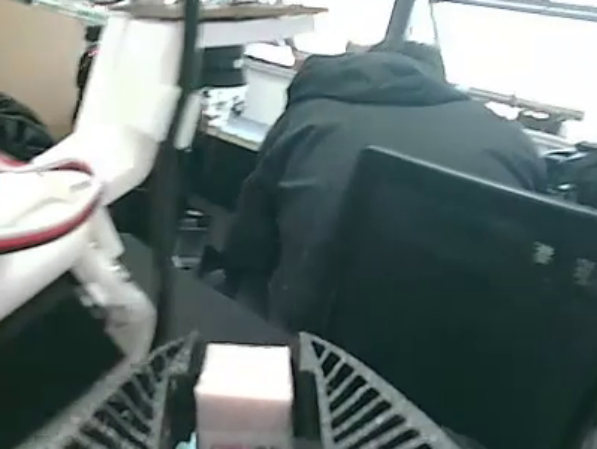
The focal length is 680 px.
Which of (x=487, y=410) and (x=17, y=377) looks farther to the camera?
(x=487, y=410)

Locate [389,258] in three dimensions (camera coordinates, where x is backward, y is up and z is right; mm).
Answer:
(-739, -37, 100)

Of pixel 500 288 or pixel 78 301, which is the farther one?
pixel 500 288

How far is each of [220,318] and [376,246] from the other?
0.718 feet

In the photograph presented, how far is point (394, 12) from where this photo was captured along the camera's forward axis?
2973 mm

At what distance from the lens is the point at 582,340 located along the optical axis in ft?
2.246

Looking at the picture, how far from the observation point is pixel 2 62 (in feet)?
8.403

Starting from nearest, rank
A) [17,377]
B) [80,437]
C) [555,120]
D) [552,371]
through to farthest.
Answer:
[80,437] → [17,377] → [552,371] → [555,120]

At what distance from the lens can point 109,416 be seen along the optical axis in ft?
0.337

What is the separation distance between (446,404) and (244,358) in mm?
663

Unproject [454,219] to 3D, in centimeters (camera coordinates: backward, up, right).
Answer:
(-70.7, 0.5, 16.2)

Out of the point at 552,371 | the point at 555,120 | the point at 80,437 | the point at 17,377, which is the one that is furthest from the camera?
the point at 555,120

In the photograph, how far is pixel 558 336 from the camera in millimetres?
691

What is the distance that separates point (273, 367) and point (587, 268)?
617mm

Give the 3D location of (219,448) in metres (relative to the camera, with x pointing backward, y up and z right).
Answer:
(-0.120, -0.040, -0.014)

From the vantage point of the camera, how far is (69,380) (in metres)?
0.141

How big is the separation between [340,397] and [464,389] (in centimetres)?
66.6

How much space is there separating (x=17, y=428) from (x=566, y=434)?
68.4cm

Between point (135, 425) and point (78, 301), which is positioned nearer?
point (135, 425)

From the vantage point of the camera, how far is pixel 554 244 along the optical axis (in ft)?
2.223

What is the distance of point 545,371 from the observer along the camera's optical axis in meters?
0.702

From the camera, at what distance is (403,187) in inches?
28.52
